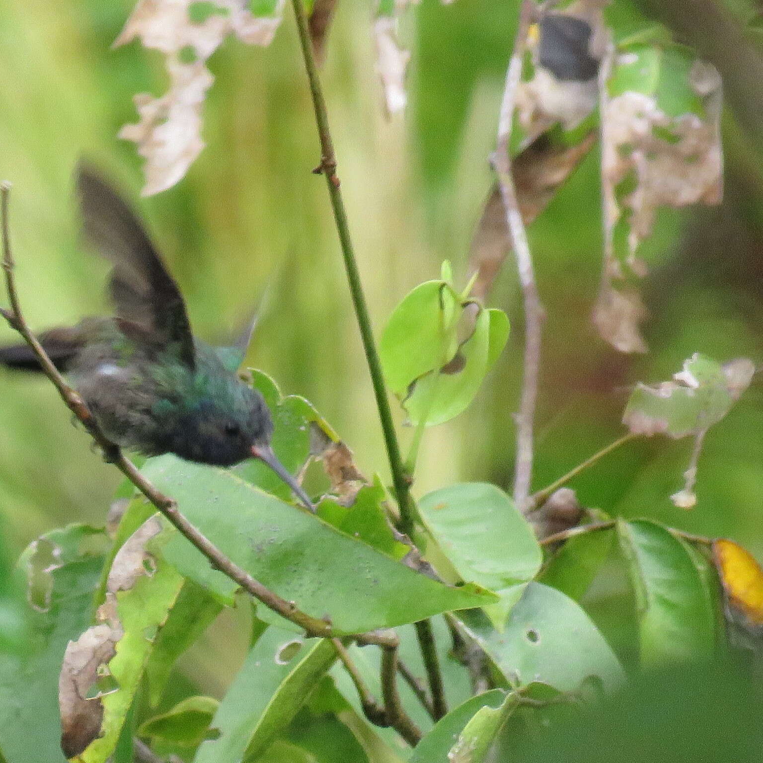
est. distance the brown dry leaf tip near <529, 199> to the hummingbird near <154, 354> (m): 0.091
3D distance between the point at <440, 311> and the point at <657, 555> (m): 0.059
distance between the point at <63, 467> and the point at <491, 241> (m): 0.194
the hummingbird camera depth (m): 0.357
